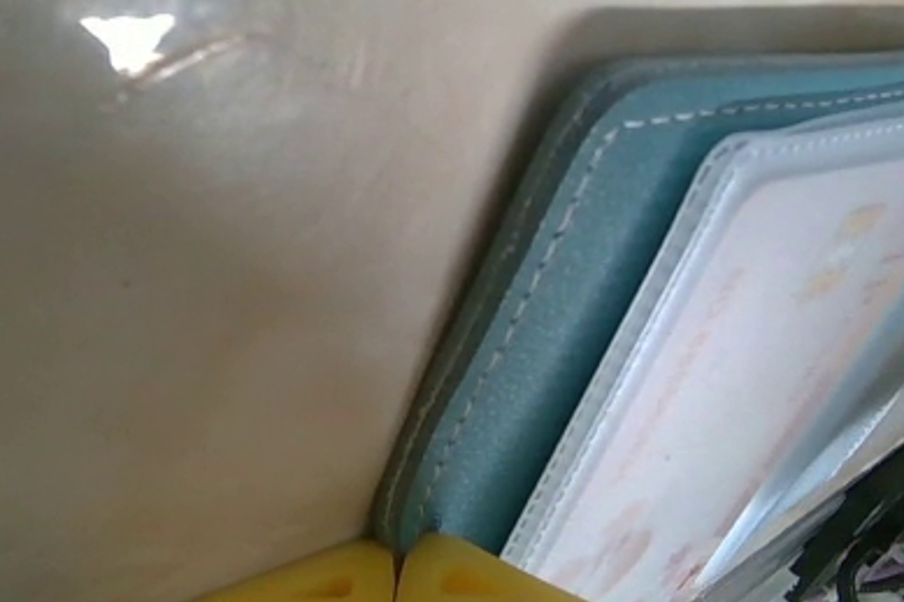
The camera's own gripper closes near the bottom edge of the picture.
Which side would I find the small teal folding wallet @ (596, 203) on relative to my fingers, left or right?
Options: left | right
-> right
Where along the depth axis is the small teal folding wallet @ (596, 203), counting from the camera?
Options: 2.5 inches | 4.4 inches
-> 2.5 inches
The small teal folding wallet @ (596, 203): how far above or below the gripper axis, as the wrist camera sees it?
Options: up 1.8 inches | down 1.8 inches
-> up 1.8 inches
